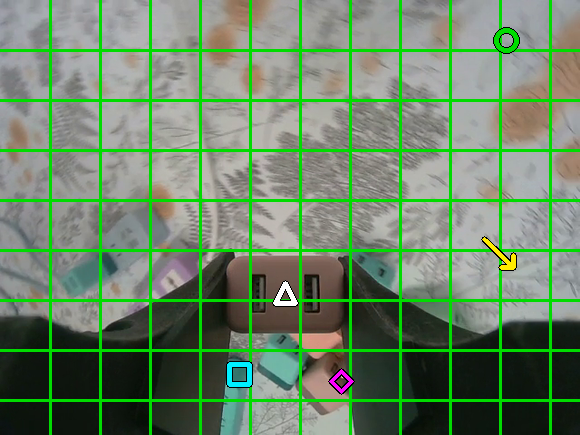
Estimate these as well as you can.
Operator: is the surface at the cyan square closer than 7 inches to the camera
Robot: no
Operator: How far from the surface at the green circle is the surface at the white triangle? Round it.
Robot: 8 inches
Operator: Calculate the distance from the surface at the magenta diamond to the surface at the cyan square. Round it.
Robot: 5 inches
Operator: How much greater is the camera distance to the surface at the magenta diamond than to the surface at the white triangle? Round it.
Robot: 8 inches
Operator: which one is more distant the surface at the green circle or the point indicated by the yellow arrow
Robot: the point indicated by the yellow arrow
